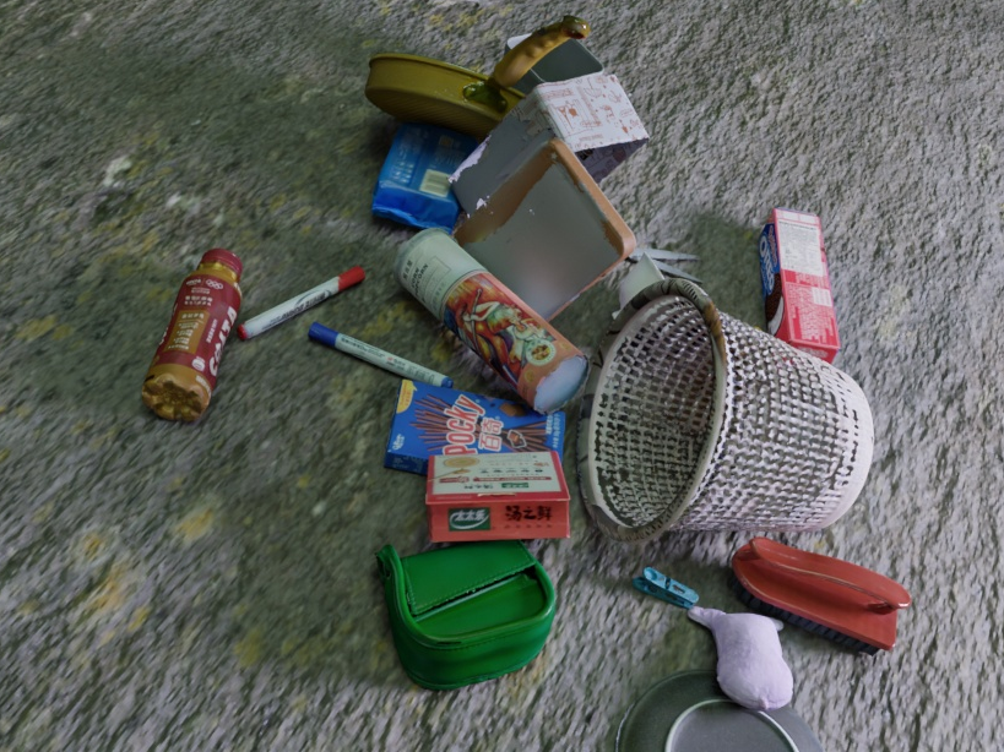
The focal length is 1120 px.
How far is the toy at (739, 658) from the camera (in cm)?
90.8
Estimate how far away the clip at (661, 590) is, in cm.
95.5
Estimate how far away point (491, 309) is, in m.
1.034
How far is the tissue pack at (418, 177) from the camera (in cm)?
122.1
